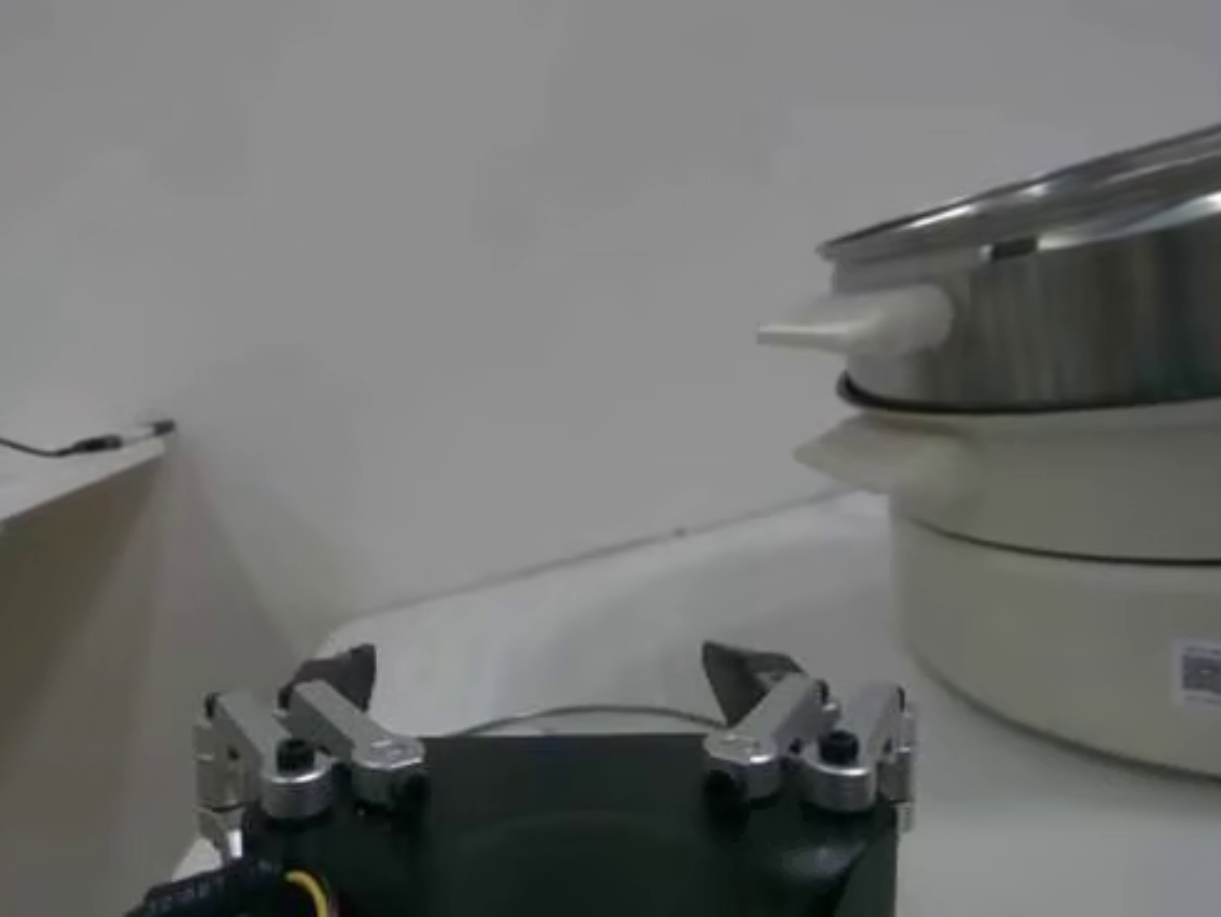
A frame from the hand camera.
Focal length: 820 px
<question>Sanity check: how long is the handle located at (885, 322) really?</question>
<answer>Estimated 0.082 m.</answer>
